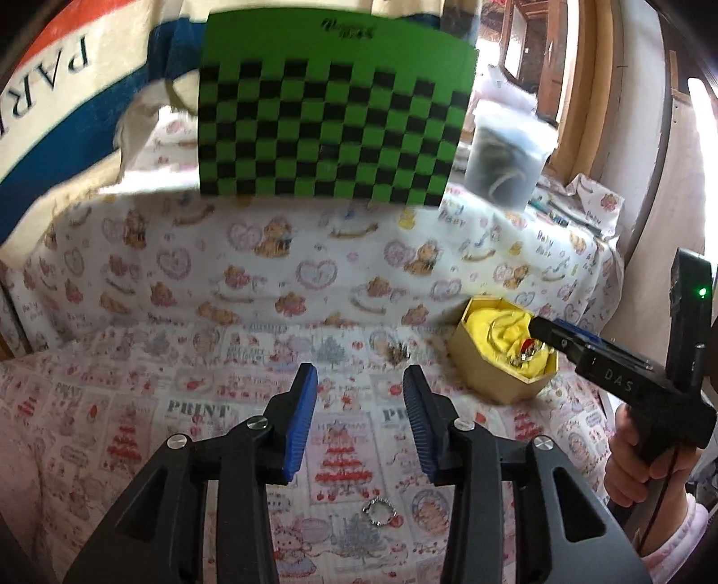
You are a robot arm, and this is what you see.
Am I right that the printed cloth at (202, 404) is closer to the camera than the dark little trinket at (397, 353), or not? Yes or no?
Yes
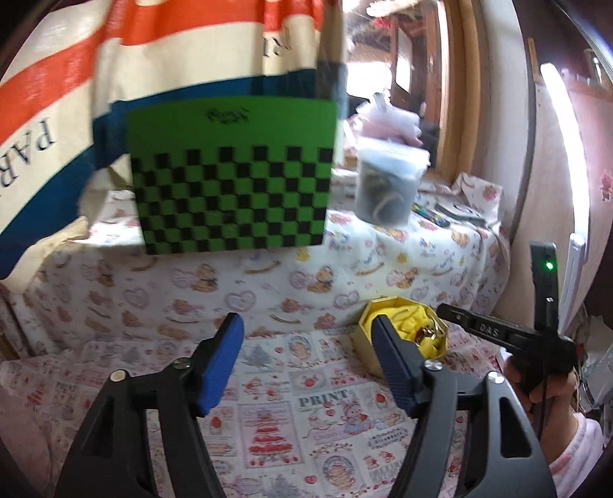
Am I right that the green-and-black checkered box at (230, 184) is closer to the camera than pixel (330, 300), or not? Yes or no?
Yes
